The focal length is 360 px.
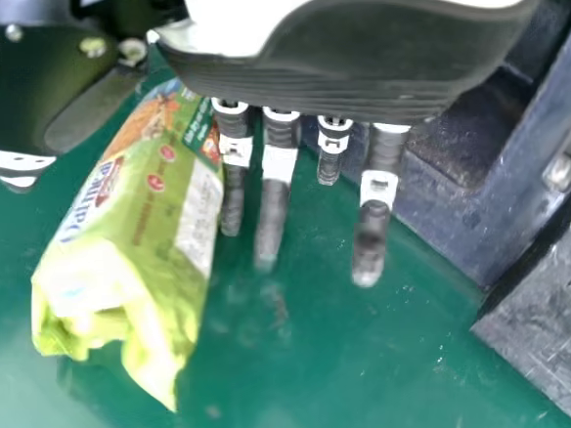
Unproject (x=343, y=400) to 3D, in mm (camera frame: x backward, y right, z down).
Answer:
(-131, 22, 75)

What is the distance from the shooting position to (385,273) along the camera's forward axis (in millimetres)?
190

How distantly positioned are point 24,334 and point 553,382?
23.0cm

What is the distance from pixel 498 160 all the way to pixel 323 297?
10.6cm

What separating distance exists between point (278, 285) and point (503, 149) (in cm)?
12.4

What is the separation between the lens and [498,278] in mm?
171

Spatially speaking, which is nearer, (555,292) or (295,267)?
(555,292)

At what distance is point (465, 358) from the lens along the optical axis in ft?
0.520

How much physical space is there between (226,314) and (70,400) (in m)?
0.073

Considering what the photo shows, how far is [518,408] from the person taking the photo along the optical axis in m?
0.140

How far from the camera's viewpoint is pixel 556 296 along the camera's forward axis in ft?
0.385

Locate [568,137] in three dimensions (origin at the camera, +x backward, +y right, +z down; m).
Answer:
(-0.120, 0.122, -0.031)

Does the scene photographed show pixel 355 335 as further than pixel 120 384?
Yes

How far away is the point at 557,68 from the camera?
11.0 centimetres

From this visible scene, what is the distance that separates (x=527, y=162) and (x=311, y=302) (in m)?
0.120

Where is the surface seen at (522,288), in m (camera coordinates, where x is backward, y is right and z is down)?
(-0.129, 0.100, 0.034)

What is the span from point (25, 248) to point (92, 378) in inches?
2.68

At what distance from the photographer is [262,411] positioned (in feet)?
0.398

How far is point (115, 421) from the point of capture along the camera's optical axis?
0.103 meters

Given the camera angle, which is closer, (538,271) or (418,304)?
(538,271)

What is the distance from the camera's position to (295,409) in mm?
125
